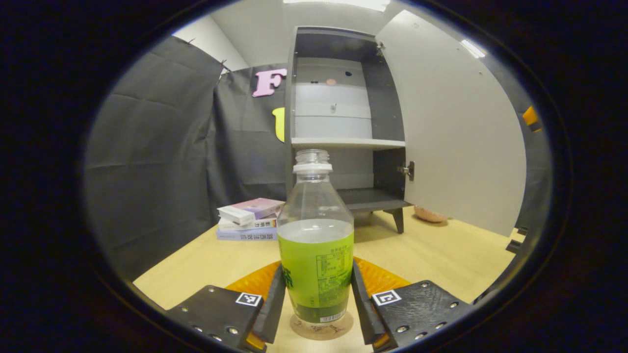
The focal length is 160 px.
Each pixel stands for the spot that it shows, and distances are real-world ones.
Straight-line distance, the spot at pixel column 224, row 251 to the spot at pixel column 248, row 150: 80 centimetres.
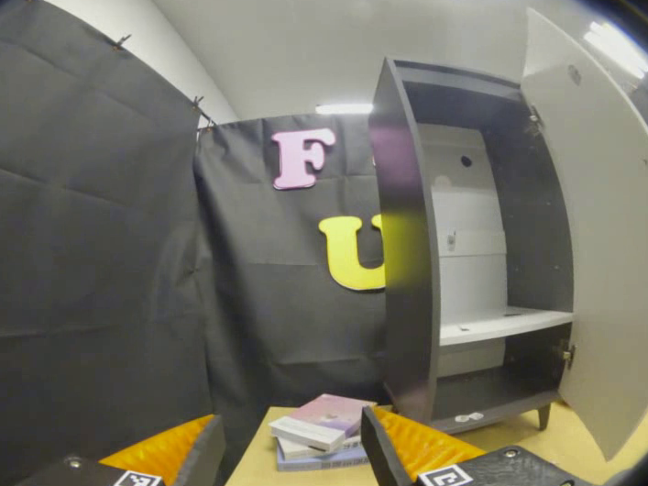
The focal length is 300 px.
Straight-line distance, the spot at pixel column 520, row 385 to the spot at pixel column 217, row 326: 105 centimetres.
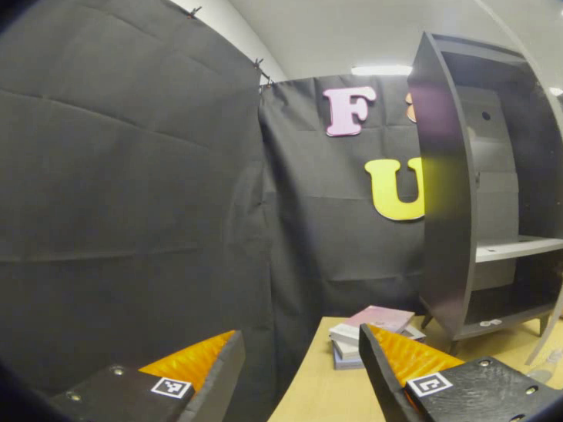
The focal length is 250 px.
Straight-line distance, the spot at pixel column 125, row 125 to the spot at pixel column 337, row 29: 273 centimetres.
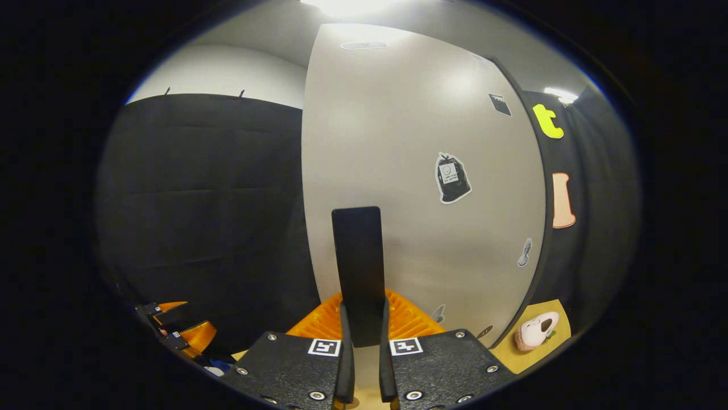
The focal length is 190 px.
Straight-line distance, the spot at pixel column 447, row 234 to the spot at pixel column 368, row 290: 10 centimetres.
